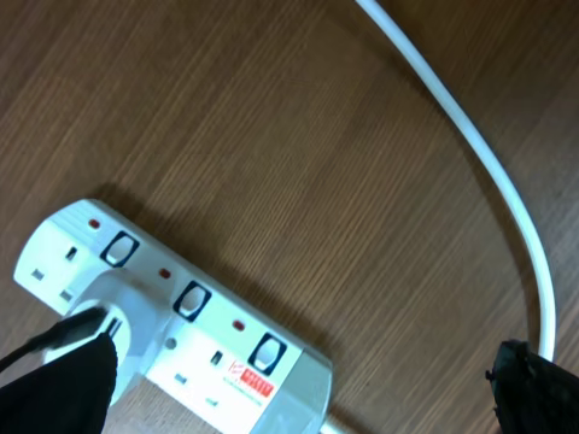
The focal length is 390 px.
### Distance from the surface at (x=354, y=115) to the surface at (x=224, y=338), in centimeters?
15.7

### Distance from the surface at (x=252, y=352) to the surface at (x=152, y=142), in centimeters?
14.9

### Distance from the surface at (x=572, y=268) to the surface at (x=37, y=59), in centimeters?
37.3

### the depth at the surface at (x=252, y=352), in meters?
0.227

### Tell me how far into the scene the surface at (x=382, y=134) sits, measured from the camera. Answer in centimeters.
24.3

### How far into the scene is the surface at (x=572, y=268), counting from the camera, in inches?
9.0

